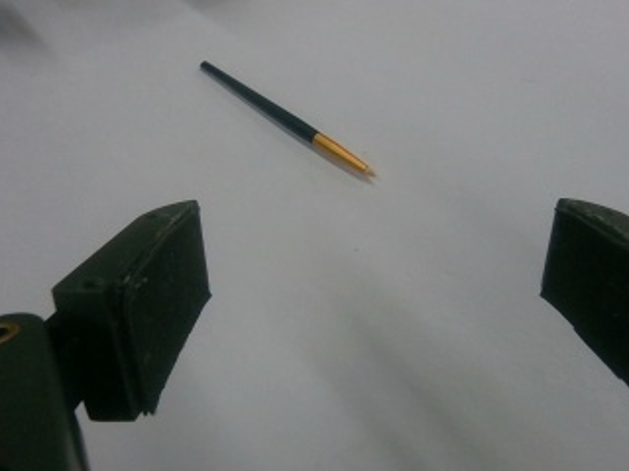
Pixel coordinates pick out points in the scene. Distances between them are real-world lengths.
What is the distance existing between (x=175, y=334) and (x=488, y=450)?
11.4cm

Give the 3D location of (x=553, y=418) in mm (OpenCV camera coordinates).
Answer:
(83, 64, 142)

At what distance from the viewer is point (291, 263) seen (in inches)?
7.52

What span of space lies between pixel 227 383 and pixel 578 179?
0.611 feet

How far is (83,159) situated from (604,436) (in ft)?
0.891

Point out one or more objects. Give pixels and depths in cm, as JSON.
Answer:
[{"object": "pen", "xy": [285, 116], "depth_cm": 23.9}]

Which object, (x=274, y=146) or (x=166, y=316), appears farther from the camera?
(x=274, y=146)

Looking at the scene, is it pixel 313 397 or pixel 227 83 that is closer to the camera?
pixel 313 397

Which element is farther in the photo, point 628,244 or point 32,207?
point 32,207

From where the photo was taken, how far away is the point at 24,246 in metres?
0.213

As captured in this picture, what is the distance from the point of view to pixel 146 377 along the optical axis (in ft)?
0.246

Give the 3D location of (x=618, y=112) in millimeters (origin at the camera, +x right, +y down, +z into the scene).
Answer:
(168, -68, 223)

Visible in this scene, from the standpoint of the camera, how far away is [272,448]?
0.149 meters

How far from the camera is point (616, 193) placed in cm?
19.3

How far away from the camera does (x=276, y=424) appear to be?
15.3 cm

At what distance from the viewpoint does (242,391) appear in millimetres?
162

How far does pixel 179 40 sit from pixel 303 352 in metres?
0.243

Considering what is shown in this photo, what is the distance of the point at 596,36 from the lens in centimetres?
26.3
